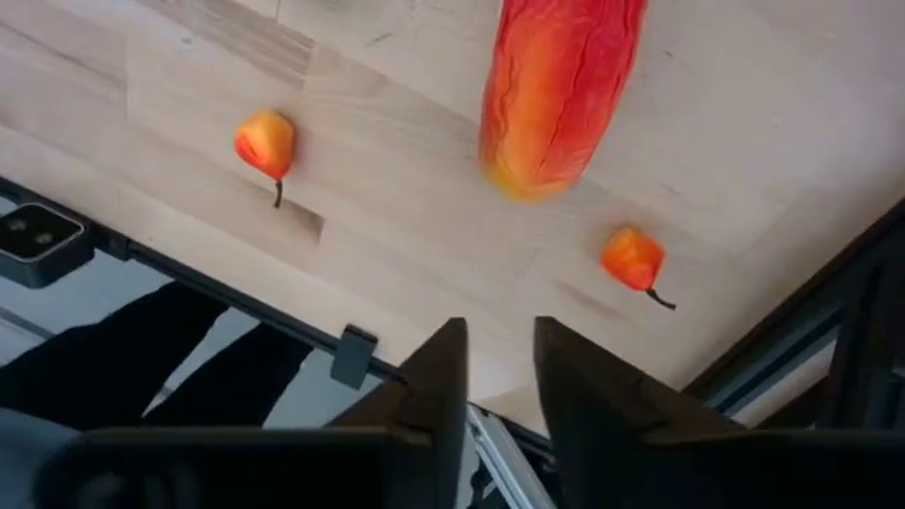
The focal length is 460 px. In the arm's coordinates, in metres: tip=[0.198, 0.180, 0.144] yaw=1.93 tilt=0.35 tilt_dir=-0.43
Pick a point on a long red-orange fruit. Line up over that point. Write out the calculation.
Long red-orange fruit: pixel (557, 85)
Going straight down, the gripper lands at: (537, 176)
Offset right in the picture ≈ 0.004 m
Offset up in the picture ≈ 0.036 m
Picture right, in the arm's axes = (cos(yaw), sin(yaw)) = (cos(1.93), sin(1.93)) = (-0.352, 0.936)
Picture up, in the arm's axes = (-sin(yaw), cos(yaw)) = (-0.936, -0.352)
Move = offset right · picture right + offset up · picture up = 0.004 · (-0.352, 0.936) + 0.036 · (-0.936, -0.352) = (-0.035, -0.009) m
New position = tip + move = (0.198, 0.180) + (-0.035, -0.009) = (0.163, 0.171) m
Length of the move = √((-0.035)² + (-0.009)²) = 0.036 m
Lined up already (within 0.02 m)? 0.036 ≥ 0.02, so no
